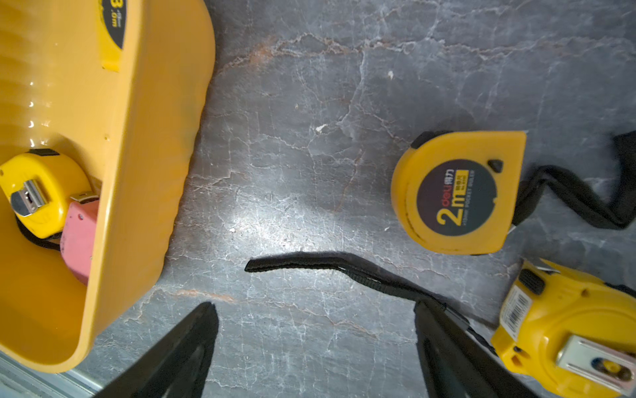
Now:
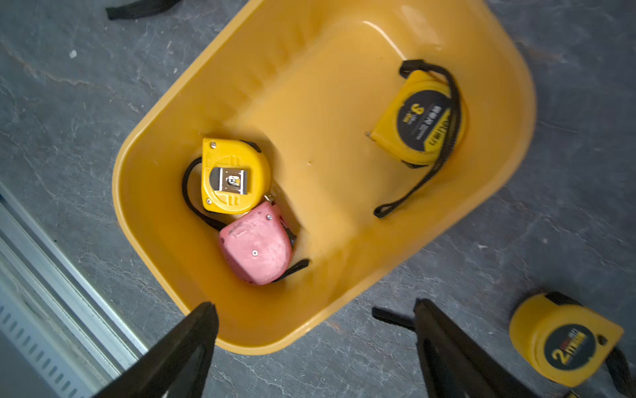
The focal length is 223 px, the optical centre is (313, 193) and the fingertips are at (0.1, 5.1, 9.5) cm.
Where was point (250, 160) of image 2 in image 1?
[34, 169]
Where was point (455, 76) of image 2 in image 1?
out of view
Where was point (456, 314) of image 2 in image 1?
[335, 225]
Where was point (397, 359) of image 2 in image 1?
[302, 306]
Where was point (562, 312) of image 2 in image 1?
[422, 154]
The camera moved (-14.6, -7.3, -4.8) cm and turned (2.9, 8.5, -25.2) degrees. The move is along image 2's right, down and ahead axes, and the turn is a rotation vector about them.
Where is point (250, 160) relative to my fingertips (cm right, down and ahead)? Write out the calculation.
In image 1: (34, 169)
Lens distortion: small
Corrected for the turn = (34, 169) rotated by (-2.9, -8.5, 25.2) degrees = (-16, 28)
Parallax in x = -16 - 250 = -266 px
Pixels from centre = -16 - 313 = -329 px
Depth = (focal length * move right - pixels from centre * move ahead) / parallax = (223 * (-14.6) - (-329) * (-4.8)) / (-266) = (-3255.8 - 1579.2) / (-266) = -4835 / (-266) = 18.2 cm
Right of the camera ≈ -5.1 cm
Down from the camera ≈ -2.5 cm
From the fingertips = (right, down, depth) - fingertips = (-5.1, -2.5, 18.2) - (0.1, 5.1, 9.5) = (-5.2, -7.6, 8.7) cm
Is that point where the fingertips would close? no
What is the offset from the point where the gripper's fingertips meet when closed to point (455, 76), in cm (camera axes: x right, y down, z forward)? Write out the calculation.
In image 1: out of view, so can't triangulate
Estimated depth ≈ 15.0 cm
Right of the camera ≈ 9.6 cm
Down from the camera ≈ -7.4 cm
From the fingertips = (right, down, depth) - fingertips = (9.6, -7.4, 15.0) - (0.1, 5.1, 9.5) = (9.5, -12.5, 5.5) cm
Is that point where the fingertips would close? no
